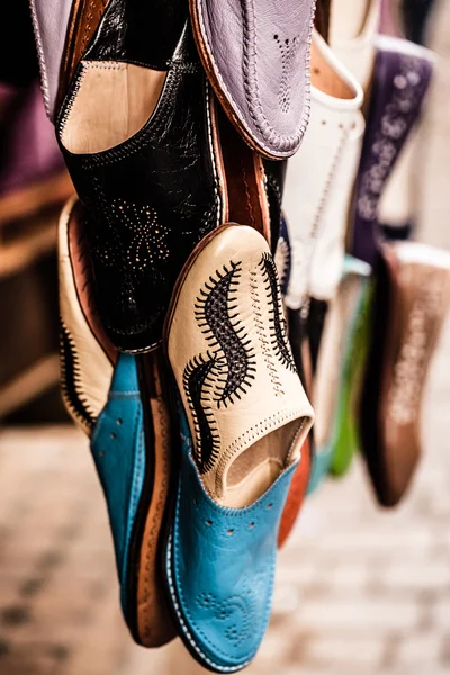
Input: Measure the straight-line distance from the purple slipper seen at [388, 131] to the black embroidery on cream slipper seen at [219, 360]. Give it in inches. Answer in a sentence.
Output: The purple slipper seen at [388, 131] and the black embroidery on cream slipper seen at [219, 360] sit about 14.0 inches from each other.
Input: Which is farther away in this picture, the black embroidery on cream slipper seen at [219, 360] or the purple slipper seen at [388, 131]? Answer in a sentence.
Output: Between the black embroidery on cream slipper seen at [219, 360] and the purple slipper seen at [388, 131], the greater distance from the camera belongs to the purple slipper.
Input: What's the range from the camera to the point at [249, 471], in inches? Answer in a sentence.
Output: The camera sees the point at [249, 471] at a depth of 30.9 inches.
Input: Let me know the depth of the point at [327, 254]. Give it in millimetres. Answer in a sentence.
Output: From the lens, the point at [327, 254] is about 907 millimetres away.
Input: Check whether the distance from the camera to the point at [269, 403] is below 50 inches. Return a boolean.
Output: True
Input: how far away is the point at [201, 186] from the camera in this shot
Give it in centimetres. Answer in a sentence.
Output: From the viewpoint of this photo, the point at [201, 186] is 70.2 centimetres away.
